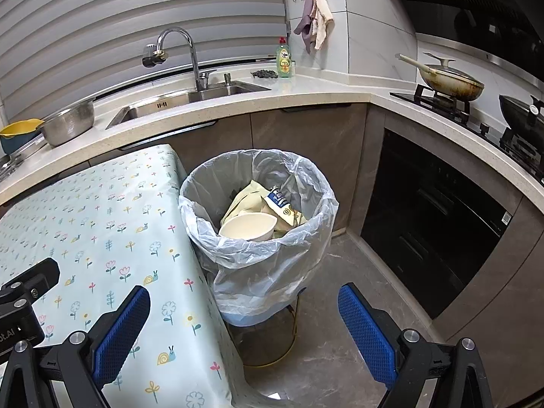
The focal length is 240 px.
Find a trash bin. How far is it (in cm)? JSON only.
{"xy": [254, 279], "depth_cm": 31.4}
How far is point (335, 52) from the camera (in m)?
0.773
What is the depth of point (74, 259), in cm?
28.3
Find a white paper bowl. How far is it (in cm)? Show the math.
Location: (252, 226)
Endpoints: (226, 222), (273, 229)
Size in the image = sqrt((273 - 226)^2 + (229 - 222)^2) = 48 px
True size ≈ 6.9 cm
Distance from the camera = focal length * true size / size in the image = 240 * 6.9 / 48 = 34.5 cm
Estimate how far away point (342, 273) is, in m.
1.059
